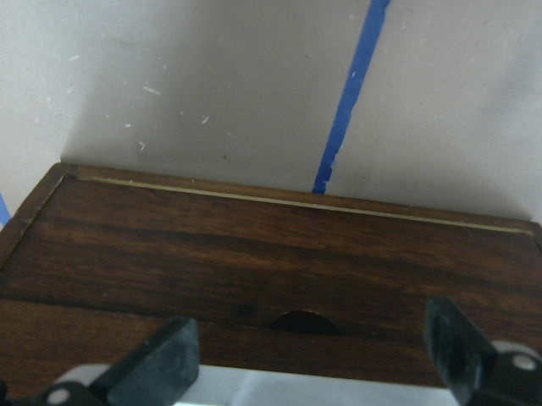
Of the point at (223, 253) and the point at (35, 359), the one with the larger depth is the point at (223, 253).
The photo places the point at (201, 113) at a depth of twenty-four centimetres.
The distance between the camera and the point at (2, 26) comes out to twenty-one centimetres.
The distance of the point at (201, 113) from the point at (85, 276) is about eleven centimetres.
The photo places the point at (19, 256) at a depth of twenty-one centimetres.
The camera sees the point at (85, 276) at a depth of twenty centimetres.
